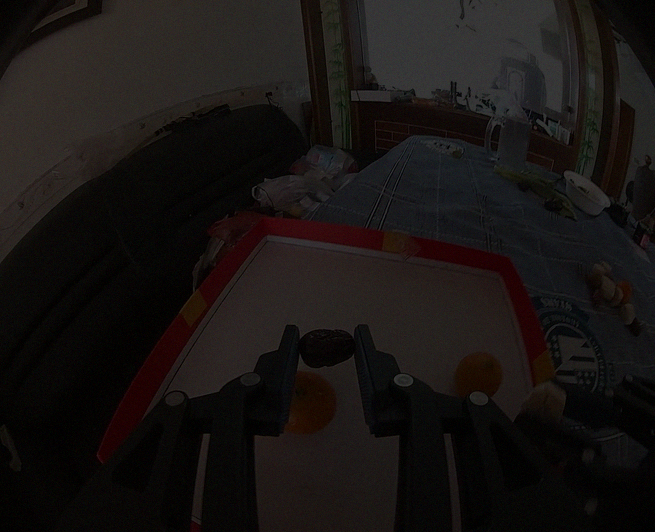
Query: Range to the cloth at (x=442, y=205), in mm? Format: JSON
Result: {"value_mm": 331}
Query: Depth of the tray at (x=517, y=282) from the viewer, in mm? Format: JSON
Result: {"value_mm": 179}
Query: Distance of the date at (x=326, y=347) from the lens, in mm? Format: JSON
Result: {"value_mm": 116}
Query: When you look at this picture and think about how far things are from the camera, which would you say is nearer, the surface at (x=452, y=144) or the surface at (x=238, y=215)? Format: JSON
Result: {"value": "surface at (x=452, y=144)"}
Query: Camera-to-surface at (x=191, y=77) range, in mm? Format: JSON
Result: {"value_mm": 758}
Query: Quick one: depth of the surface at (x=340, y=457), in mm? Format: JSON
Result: {"value_mm": 110}
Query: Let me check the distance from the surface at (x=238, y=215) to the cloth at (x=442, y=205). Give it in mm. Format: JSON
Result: {"value_mm": 603}
